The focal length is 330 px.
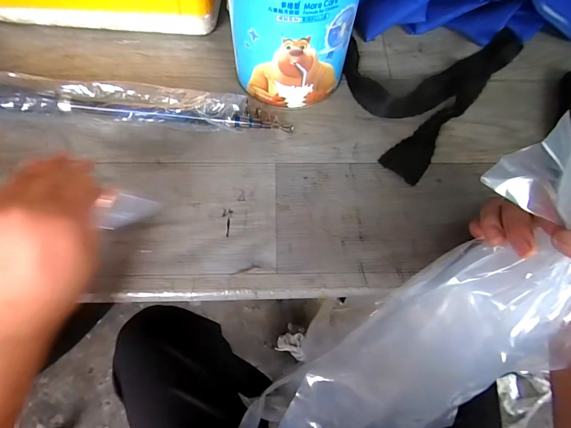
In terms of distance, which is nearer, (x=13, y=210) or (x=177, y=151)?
(x=13, y=210)

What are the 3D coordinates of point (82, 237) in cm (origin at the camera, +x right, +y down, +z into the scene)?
(-13.6, 1.6, 22.1)

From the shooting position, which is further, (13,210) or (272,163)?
(272,163)

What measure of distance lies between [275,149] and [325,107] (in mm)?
82

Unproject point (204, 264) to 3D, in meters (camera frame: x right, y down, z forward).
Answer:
(-0.073, 0.046, 0.298)

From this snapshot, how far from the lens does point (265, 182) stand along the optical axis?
33.4cm

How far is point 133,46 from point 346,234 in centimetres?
34.1

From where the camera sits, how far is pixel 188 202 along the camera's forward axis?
0.321 metres

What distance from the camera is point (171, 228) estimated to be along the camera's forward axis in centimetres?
31.0

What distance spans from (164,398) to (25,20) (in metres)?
0.514

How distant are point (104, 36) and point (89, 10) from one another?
0.029 meters

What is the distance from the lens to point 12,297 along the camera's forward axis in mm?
205

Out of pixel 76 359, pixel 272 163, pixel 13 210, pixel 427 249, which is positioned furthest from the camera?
pixel 76 359

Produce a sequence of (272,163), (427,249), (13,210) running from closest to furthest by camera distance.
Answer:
(13,210), (427,249), (272,163)

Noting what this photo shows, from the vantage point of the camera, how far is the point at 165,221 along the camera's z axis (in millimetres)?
312

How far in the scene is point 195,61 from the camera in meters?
0.397

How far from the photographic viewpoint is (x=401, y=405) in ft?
0.925

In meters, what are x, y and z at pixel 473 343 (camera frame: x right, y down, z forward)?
(0.140, 0.097, 0.245)

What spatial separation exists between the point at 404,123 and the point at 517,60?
0.188 metres

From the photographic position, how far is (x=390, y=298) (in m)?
0.285

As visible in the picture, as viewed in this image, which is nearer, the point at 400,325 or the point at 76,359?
the point at 400,325

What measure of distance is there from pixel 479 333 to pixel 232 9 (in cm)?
35.0

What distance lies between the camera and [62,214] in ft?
0.701
